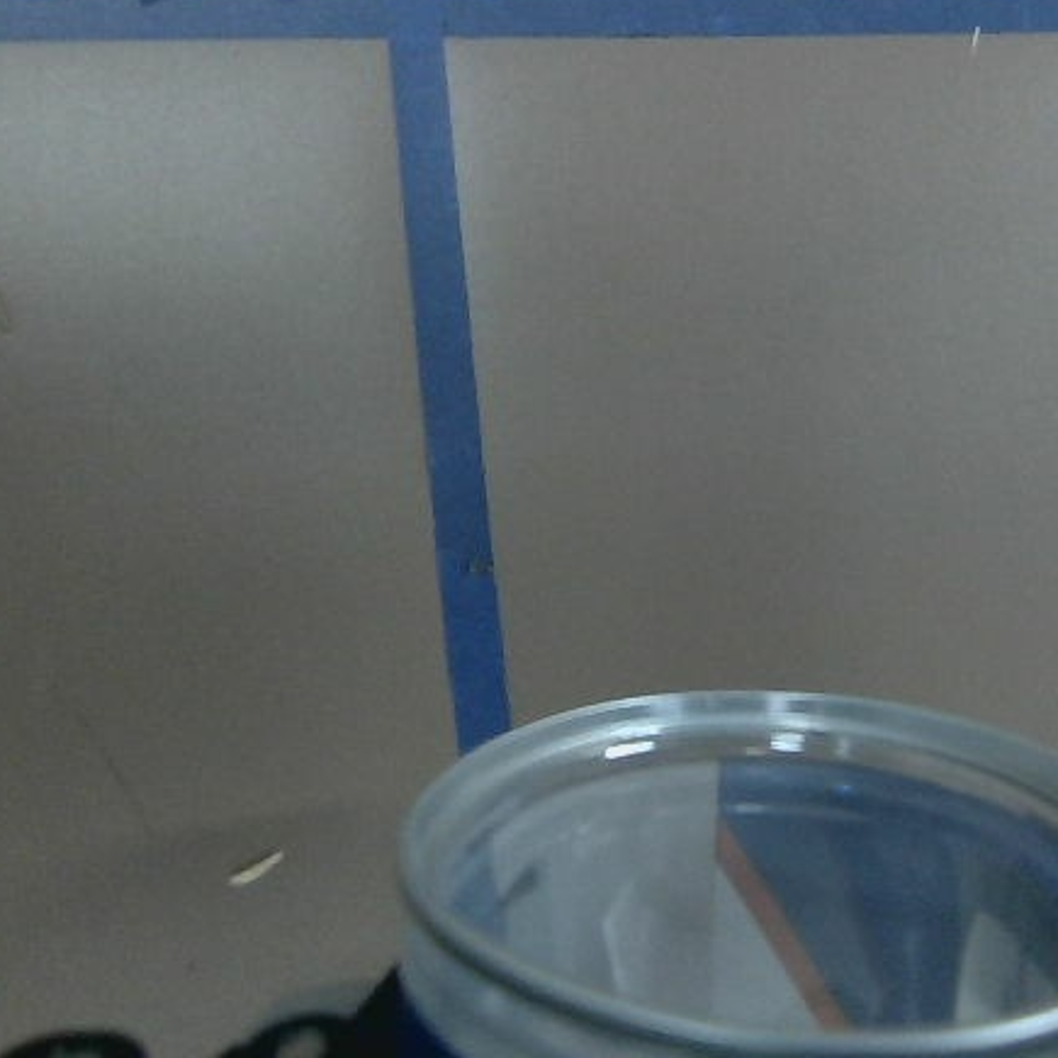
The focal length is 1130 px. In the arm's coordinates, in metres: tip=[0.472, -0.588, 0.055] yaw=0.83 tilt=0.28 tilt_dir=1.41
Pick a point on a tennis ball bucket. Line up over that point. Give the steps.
Tennis ball bucket: pixel (677, 874)
Where the gripper would land: (677, 801)
Error right in the image ≈ -0.001 m
Error up in the image ≈ -0.013 m
Image right, in the arm's axes = (cos(yaw), sin(yaw)) = (cos(0.83), sin(0.83)) = (0.675, 0.738)
Image up, in the arm's axes = (-sin(yaw), cos(yaw)) = (-0.738, 0.675)
Move = error right · image right + error up · image up = -0.001 · (0.675, 0.738) + (-0.013) · (-0.738, 0.675) = (0.009, -0.010) m
New position = tip + move = (0.472, -0.588) + (0.009, -0.010) = (0.481, -0.598) m
Distance to move = √(0.009² + (-0.010)²) = 0.013 m
Already lined up (within 0.02 m)? 0.013 < 0.02, so yes
